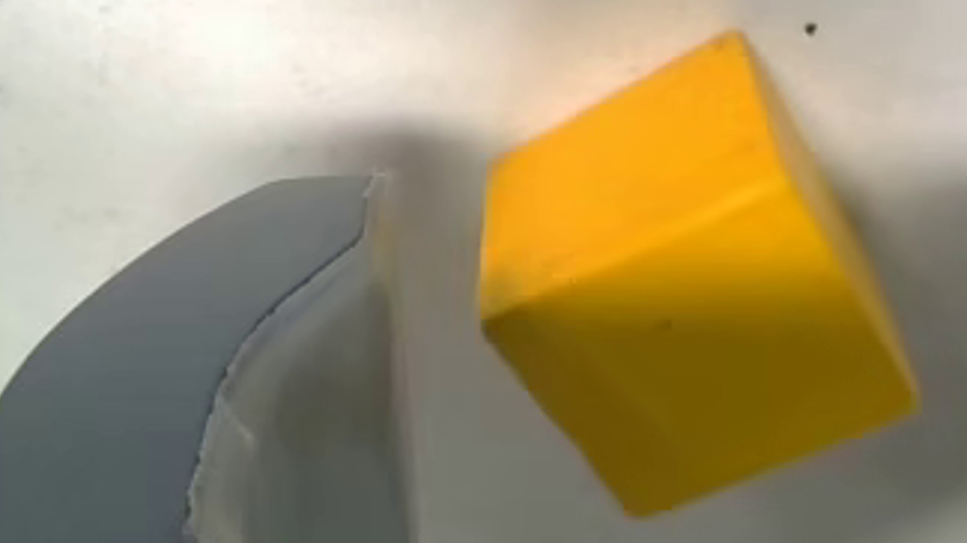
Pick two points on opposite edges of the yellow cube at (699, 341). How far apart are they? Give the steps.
Real size ~ 5.4 cm
Edge pixels: (579, 114), (766, 468)
Apparent size = sqrt((766 - 579)**2 + (468 - 114)**2) = 400 px
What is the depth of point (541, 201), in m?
0.155
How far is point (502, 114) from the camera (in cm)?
16.9
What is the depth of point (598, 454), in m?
0.153
